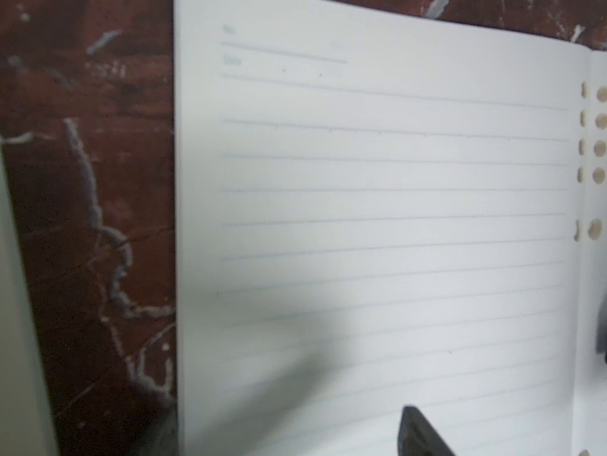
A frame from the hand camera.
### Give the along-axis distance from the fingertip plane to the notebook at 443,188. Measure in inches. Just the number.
2.0

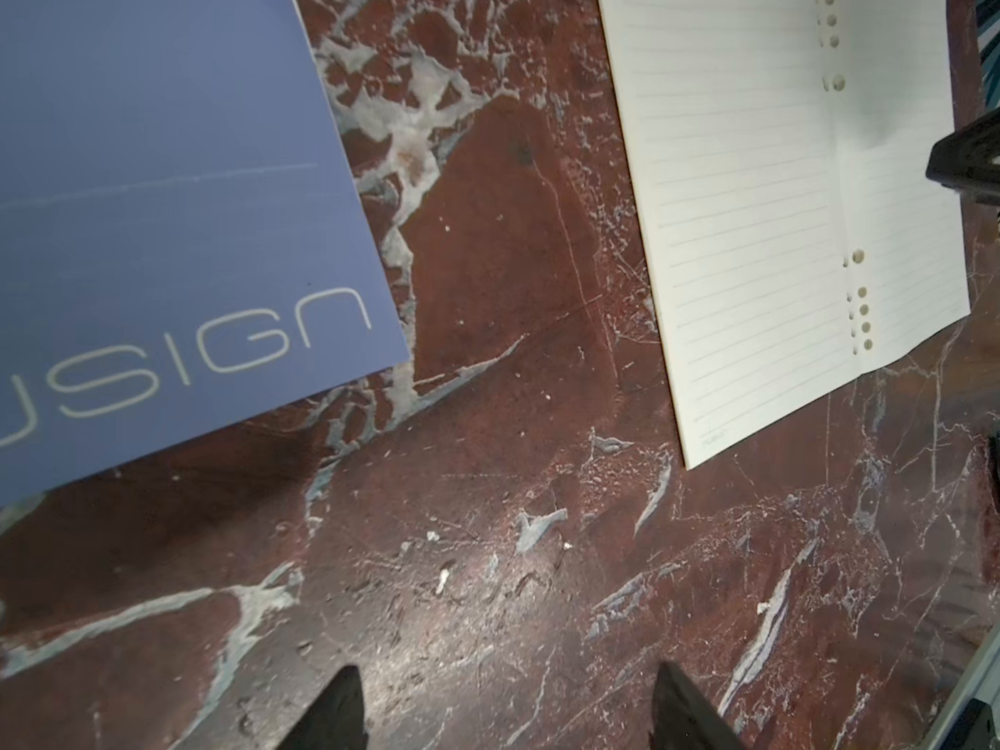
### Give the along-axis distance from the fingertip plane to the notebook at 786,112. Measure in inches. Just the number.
8.4

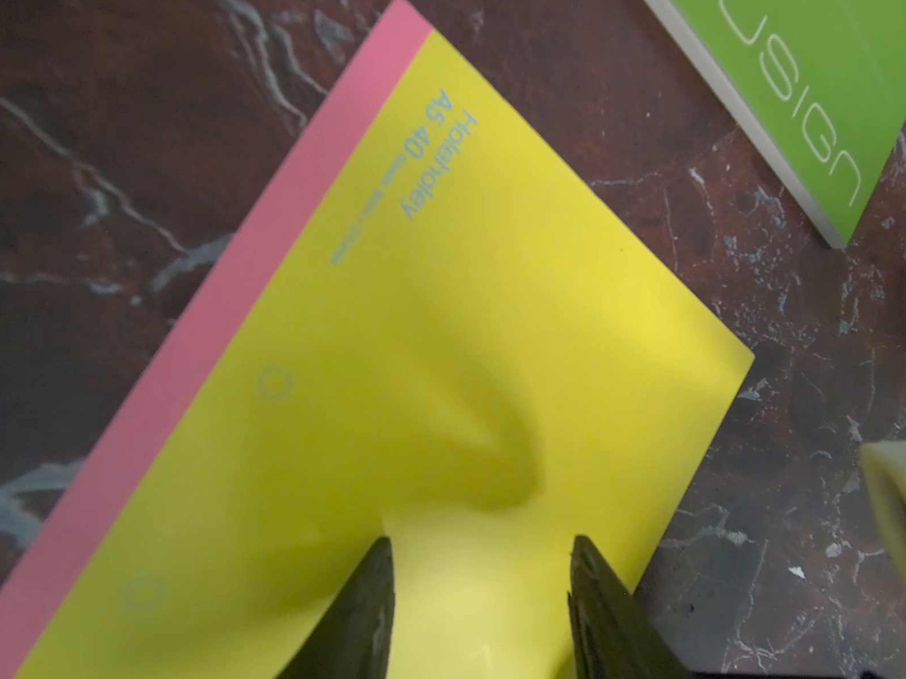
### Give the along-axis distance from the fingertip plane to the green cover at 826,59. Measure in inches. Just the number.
4.1

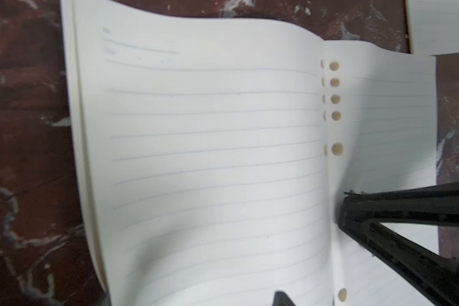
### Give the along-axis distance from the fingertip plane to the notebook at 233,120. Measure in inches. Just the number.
2.4

